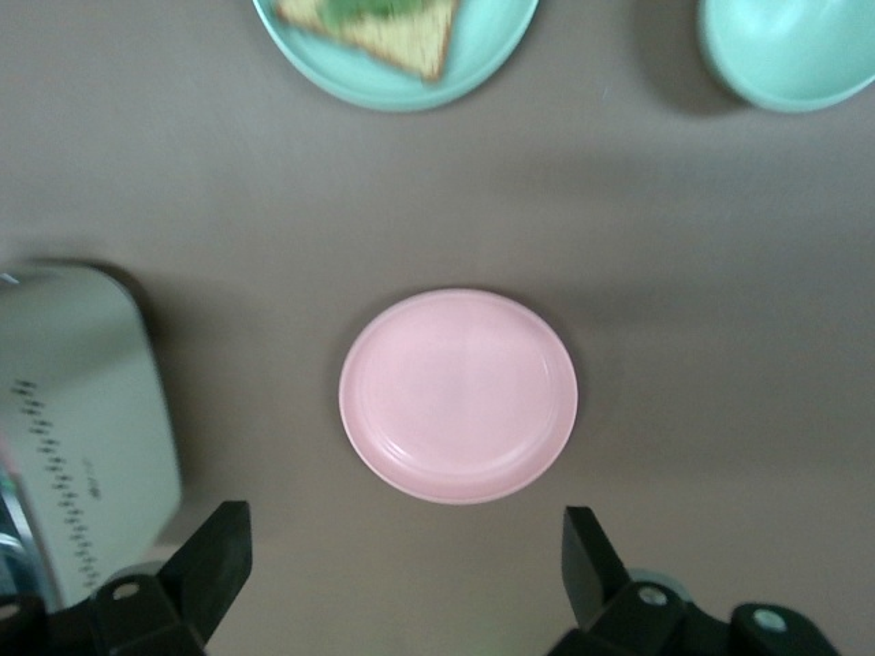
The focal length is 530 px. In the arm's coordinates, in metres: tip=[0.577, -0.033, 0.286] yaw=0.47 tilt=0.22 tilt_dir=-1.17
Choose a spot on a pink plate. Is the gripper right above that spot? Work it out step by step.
Pink plate: pixel (460, 397)
Spot straight below the gripper: (433, 306)
Error right in the picture ≈ 0.020 m
Error up in the picture ≈ -0.083 m
Picture right, in the arm's axes = (cos(yaw), sin(yaw)) = (cos(0.47), sin(0.47)) = (0.892, 0.453)
Picture up, in the arm's axes = (-sin(yaw), cos(yaw)) = (-0.453, 0.892)
Move = error right × picture right + error up × picture up = 0.020 × (0.892, 0.453) + (-0.083) × (-0.453, 0.892) = (0.055, -0.065) m
New position = tip + move = (0.577, -0.033) + (0.055, -0.065) = (0.632, -0.098) m
Distance to move = √(0.055² + (-0.065)²) = 0.085 m
Lined up (within 0.02 m)? 0.085 ≥ 0.02, so no
